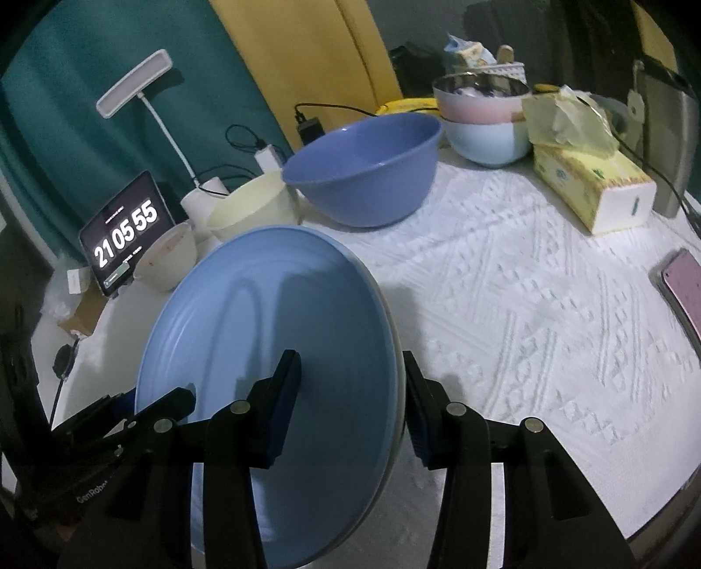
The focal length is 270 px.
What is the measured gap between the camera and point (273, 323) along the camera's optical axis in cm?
15.1

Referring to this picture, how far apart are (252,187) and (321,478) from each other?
344 mm

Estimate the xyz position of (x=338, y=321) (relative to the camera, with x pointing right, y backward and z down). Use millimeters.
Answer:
(-4, -127, 16)

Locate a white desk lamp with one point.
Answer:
(132,83)

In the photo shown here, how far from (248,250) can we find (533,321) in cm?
19.6

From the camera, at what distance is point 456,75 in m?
0.242

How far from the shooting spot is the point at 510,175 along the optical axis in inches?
9.81

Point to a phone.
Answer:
(684, 289)

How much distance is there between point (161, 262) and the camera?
0.957ft

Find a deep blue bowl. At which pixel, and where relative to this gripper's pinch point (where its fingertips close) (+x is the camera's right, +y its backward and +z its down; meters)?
(364, 171), offset (0.011, -0.052, -0.119)

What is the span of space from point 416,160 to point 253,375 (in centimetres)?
18.7

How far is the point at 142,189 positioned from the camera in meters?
0.409

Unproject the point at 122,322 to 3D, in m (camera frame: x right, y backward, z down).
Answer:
(-0.400, -0.352, 0.065)

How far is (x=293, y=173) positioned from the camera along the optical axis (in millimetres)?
257

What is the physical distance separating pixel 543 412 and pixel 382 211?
0.197 meters

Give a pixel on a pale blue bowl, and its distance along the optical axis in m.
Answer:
[486,140], 0.227 m

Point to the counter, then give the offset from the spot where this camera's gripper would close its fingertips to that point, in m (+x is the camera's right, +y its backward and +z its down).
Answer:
(504, 280), offset (0.114, -0.045, -0.040)

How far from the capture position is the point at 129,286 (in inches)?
17.21

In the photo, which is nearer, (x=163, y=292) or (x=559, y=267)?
(x=559, y=267)

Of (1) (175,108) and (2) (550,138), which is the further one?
(1) (175,108)

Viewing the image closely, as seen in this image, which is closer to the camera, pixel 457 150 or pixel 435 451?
pixel 435 451

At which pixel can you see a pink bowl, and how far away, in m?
[478,103], 0.196 m

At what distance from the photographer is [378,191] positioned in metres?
0.202
